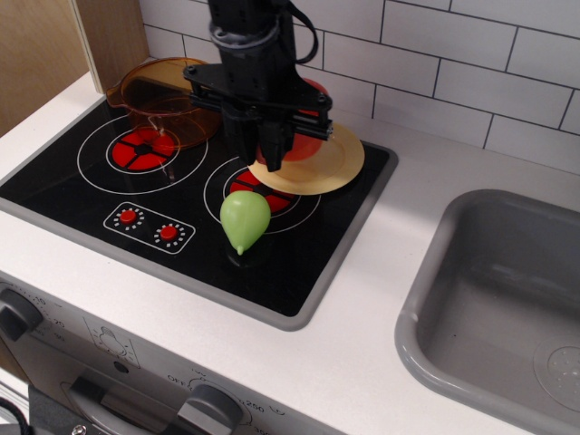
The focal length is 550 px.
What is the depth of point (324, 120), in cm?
34.1
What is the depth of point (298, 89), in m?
0.341
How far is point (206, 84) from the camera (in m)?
0.349
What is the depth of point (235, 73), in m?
0.326
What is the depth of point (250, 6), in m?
0.280
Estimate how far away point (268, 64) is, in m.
0.318
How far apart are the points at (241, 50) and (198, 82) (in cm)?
6.3
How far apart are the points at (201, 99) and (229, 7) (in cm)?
9.2
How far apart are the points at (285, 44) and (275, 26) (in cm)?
2.9
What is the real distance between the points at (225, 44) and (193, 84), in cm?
7.0
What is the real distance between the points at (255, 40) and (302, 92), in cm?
5.2
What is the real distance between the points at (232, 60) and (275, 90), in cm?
3.6
